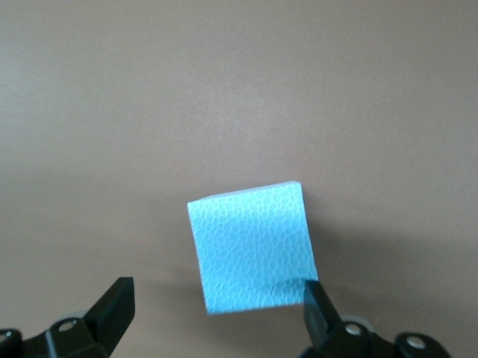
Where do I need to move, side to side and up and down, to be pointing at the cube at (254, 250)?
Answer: 1.9 centimetres right and 1.8 centimetres up
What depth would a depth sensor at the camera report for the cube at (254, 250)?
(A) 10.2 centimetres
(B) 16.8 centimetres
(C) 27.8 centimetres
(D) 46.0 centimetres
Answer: (B) 16.8 centimetres
